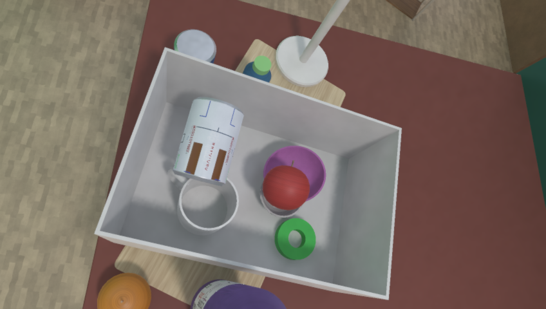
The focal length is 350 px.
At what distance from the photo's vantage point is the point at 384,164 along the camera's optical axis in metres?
0.574

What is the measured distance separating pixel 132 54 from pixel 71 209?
69.3cm

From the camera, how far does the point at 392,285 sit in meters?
0.662

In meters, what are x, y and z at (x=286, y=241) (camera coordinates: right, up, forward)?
(0.023, -0.151, 0.606)

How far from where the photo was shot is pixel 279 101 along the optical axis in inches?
21.74

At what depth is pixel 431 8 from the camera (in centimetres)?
217.2

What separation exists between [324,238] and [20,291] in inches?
43.91

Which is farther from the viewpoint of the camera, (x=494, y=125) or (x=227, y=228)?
(x=494, y=125)

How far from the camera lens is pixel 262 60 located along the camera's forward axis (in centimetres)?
59.0

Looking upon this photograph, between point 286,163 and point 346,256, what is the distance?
0.192 meters

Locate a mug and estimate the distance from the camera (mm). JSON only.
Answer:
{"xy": [205, 204], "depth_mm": 599}

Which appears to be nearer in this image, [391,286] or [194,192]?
[194,192]

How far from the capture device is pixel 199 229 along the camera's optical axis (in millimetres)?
509

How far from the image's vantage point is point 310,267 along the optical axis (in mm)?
624

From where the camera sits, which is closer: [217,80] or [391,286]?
[217,80]

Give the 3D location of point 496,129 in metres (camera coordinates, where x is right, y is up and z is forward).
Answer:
(0.550, 0.061, 0.861)

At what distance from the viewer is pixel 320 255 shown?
2.086ft

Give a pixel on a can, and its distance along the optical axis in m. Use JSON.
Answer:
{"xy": [208, 141], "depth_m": 0.456}

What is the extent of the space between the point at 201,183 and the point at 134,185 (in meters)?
0.105
